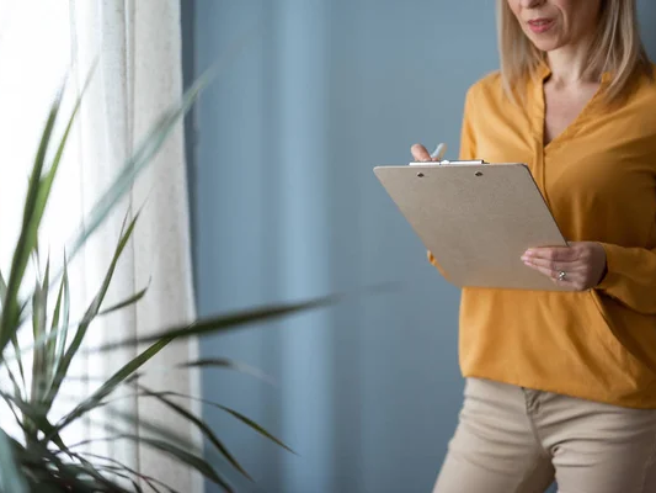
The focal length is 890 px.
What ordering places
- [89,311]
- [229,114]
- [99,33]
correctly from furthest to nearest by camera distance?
[229,114]
[99,33]
[89,311]

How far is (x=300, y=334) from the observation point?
2.37m

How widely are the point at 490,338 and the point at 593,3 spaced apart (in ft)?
2.17

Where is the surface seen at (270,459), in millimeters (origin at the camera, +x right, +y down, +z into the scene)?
(-158, 580, 2446)

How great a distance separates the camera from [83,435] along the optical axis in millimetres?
1871

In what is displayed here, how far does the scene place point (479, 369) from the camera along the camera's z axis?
1.73 metres

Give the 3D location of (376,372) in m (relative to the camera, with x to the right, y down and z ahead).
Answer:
(0.12, 0.32, 2.28)

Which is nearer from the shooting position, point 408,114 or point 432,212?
point 432,212

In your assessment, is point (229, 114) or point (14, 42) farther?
point (229, 114)

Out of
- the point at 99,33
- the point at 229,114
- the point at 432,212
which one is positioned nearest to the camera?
the point at 432,212

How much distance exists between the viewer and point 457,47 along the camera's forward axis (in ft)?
6.91

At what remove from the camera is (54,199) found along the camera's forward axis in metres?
1.82

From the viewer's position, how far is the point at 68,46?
1.79m

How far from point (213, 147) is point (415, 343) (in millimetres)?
761

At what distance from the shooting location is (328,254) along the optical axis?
2314 mm

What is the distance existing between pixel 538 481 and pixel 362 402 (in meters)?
0.68

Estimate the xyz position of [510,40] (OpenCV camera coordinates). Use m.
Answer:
(0.37, -0.42, 1.81)

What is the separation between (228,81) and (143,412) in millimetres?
903

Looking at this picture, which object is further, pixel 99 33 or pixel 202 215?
pixel 202 215

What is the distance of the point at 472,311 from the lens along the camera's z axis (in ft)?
5.88

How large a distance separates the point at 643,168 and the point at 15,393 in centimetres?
113

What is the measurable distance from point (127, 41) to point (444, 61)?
2.41 feet

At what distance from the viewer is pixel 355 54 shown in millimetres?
2224
